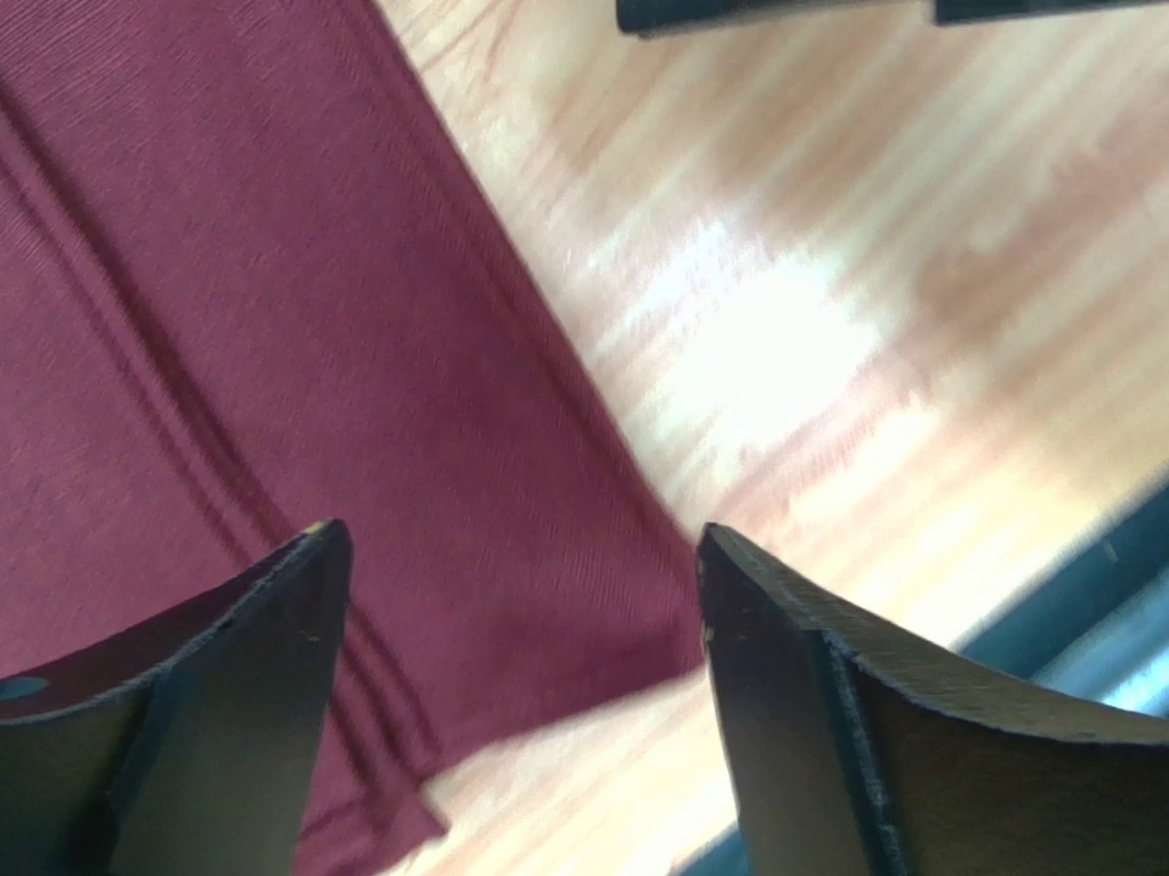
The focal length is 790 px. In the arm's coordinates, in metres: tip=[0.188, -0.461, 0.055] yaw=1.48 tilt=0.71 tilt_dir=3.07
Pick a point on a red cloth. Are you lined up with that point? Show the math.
Red cloth: at (145, 326)
Where the gripper would land, going straight down: (528, 494)
Offset right in the image ≈ -0.089 m
Offset up in the image ≈ 0.040 m
Image right, in the arm's axes = (cos(yaw), sin(yaw)) = (cos(1.48), sin(1.48)) = (0.091, 0.996)
Image up, in the arm's axes = (-sin(yaw), cos(yaw)) = (-0.996, 0.091)
Move = offset right × image right + offset up × image up = -0.089 × (0.091, 0.996) + 0.040 × (-0.996, 0.091) = (-0.048, -0.085) m
Target = tip + move = (0.188, -0.461) + (-0.048, -0.085) = (0.140, -0.546) m
Length of the move = √((-0.048)² + (-0.085)²) = 0.098 m
Lined up (within 0.02 m)? 0.098 ≥ 0.02, so no
